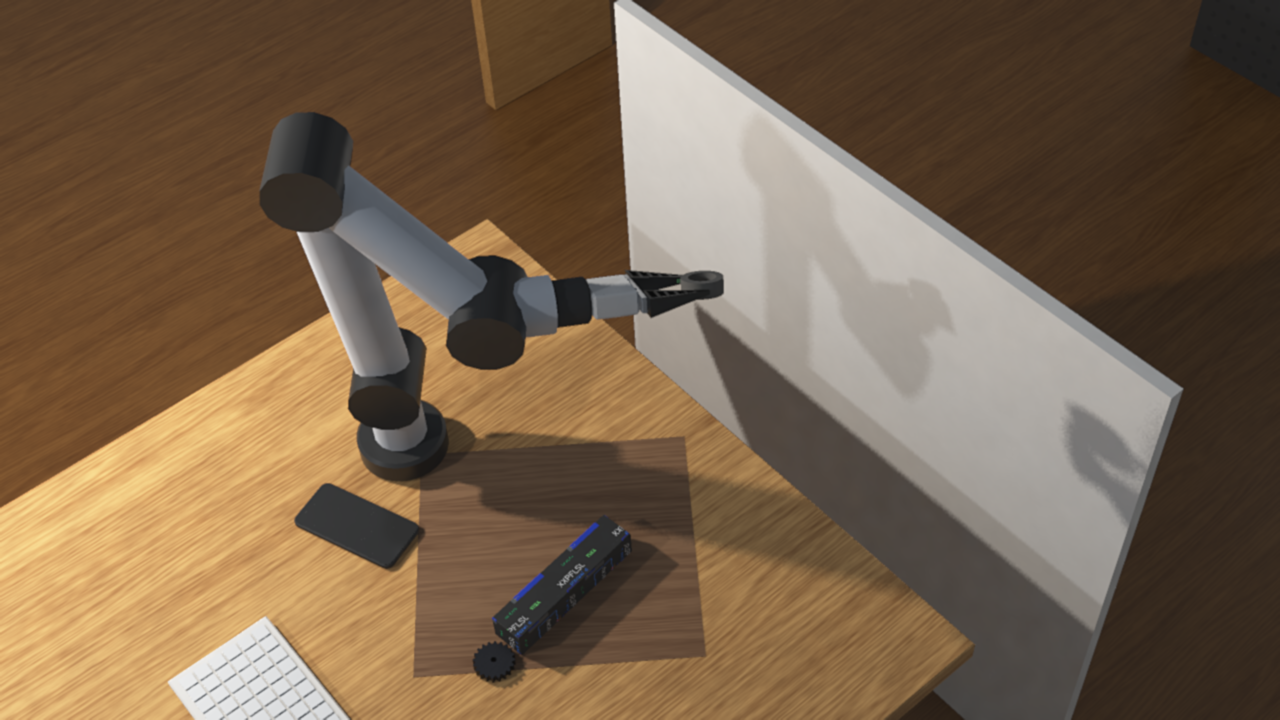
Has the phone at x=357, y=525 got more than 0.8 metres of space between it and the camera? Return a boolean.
True
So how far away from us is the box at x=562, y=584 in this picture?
Maybe 1.86 metres.
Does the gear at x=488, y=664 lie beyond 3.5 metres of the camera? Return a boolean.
False
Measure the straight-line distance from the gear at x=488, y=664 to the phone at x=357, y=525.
My estimate is 0.26 metres.
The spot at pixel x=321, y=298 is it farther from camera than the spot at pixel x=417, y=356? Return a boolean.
True
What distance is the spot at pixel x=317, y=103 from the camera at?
It's about 3.57 metres away.
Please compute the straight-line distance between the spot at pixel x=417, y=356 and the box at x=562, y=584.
They're about 0.32 metres apart.
